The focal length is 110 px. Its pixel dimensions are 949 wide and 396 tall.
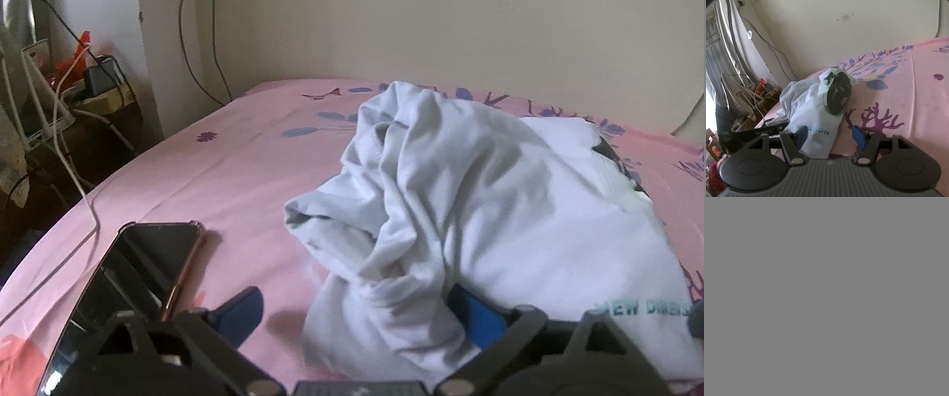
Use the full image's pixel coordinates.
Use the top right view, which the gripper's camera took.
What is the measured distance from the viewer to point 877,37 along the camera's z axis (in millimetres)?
369

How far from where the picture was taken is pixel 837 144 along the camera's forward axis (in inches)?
5.97

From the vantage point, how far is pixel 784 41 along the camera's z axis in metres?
0.62

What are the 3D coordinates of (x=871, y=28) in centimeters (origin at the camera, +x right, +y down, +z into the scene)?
(15.9, -29.0, 35.4)

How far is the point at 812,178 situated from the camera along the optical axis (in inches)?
1.70

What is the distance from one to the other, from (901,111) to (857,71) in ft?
0.79

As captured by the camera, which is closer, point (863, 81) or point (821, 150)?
point (821, 150)

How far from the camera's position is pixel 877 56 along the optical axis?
1.287ft

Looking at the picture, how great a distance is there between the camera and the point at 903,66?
0.23 m

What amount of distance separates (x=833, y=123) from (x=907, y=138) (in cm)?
9.7

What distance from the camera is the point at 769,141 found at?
7.5 centimetres

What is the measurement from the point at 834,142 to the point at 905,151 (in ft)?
0.36

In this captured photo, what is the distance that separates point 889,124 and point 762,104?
2.511 feet

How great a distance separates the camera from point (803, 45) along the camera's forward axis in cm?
58.0

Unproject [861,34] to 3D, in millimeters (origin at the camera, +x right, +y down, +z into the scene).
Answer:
(127, -277, 394)

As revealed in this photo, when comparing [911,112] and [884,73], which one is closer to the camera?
[911,112]

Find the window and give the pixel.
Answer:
[712,50]

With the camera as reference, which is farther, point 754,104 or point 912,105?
point 754,104
